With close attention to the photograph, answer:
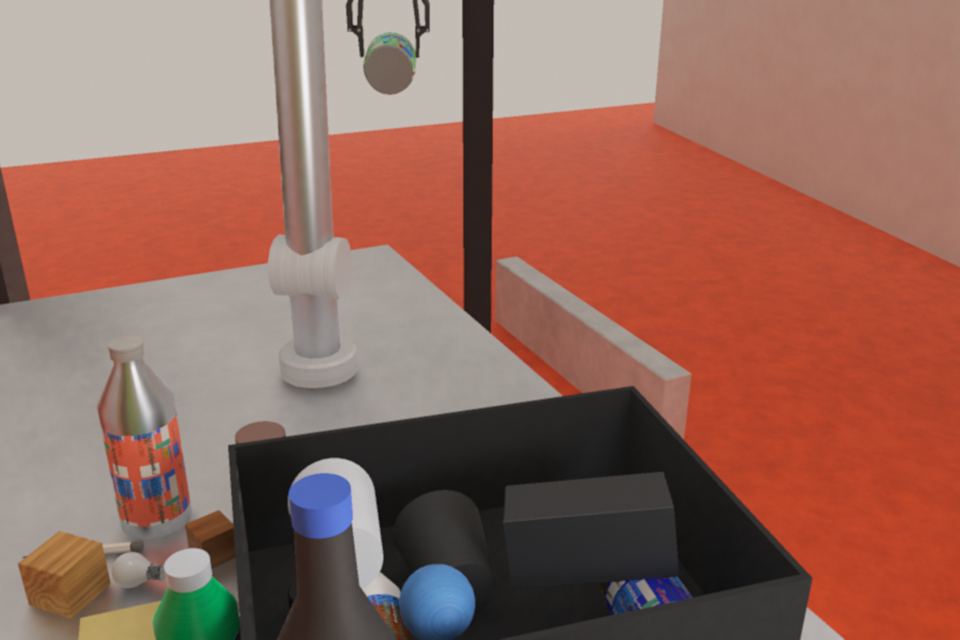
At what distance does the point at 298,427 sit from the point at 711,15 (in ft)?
14.219

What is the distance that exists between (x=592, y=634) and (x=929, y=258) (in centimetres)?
323.6

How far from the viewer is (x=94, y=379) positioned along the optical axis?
1166mm

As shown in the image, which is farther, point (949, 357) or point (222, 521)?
point (949, 357)

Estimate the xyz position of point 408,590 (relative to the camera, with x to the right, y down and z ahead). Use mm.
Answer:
(-52, 198, 653)

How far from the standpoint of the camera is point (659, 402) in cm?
208.6

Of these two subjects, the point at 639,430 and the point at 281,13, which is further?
the point at 281,13

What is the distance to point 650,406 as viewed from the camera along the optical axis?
2.851 feet

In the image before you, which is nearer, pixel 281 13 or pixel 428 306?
pixel 281 13

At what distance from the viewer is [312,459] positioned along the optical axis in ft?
2.717

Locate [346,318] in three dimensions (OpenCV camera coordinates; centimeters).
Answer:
(-20.1, -0.2, 134.4)

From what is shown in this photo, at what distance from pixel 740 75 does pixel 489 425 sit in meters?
4.133

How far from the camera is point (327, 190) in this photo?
1078 millimetres

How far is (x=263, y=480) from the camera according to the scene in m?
0.822

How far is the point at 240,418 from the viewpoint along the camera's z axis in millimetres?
1078

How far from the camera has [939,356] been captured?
262.4 centimetres

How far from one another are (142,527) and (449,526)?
31.8cm
